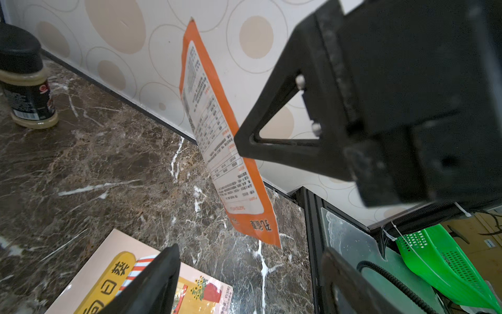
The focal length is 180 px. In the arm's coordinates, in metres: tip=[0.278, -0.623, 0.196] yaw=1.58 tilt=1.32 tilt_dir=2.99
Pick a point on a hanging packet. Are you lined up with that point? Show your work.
Hanging packet: pixel (217, 130)
Where the gripper would land if lowered vertically: (248, 256)
Gap right in the image ≈ -0.030 m
Gap up in the image ≈ 0.085 m
Image right, in the arm's axes = (cos(yaw), sin(yaw)) = (cos(1.58), sin(1.58)) = (-0.009, 1.000)
Image up, in the arm's axes = (-sin(yaw), cos(yaw)) = (-1.000, -0.009)
Move = gap right × image right + gap up × image up = -0.030 × (-0.009, 1.000) + 0.085 × (-1.000, -0.009) = (-0.085, -0.031) m
New position = tip + move = (0.278, -0.623) + (-0.085, -0.031) = (0.193, -0.654) m
Length of the move = √((-0.085)² + (-0.031)²) = 0.090 m
Lined up (within 0.02 m)? 0.090 ≥ 0.02, so no
